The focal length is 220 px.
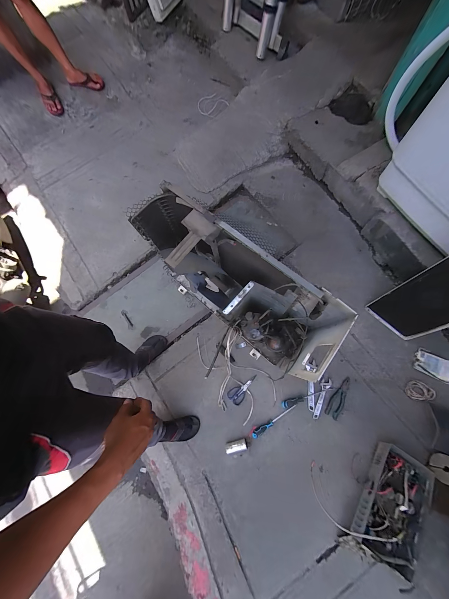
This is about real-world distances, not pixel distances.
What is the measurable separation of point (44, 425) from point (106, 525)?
1.141 meters

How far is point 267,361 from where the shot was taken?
1.122m

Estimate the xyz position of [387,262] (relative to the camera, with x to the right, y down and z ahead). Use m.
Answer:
(0.861, -0.193, 1.170)

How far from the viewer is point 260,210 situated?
1.356 meters

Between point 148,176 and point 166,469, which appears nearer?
point 166,469

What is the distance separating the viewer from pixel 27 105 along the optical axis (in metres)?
1.647

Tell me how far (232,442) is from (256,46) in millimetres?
2337

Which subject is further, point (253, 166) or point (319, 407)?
point (253, 166)

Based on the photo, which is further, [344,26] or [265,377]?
[344,26]

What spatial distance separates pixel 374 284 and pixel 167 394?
1.251 metres

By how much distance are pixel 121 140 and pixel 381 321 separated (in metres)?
2.010

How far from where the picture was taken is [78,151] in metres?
1.617

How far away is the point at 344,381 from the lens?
3.567ft

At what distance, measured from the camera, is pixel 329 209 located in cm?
128.4

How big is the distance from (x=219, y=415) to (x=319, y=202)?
4.259ft

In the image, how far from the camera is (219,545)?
930mm

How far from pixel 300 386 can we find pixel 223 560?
2.490 feet

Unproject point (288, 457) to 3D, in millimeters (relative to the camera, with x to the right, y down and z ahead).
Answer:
(292, 727, 1022)

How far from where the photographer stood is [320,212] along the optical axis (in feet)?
4.237

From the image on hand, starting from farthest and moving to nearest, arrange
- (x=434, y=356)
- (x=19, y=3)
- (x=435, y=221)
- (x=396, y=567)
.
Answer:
(x=19, y=3), (x=434, y=356), (x=435, y=221), (x=396, y=567)

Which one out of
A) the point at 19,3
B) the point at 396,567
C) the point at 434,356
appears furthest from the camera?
the point at 19,3

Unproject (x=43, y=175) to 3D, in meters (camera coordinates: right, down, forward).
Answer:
(-1.286, -0.876, 1.576)

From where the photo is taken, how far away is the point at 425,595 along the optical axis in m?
0.831
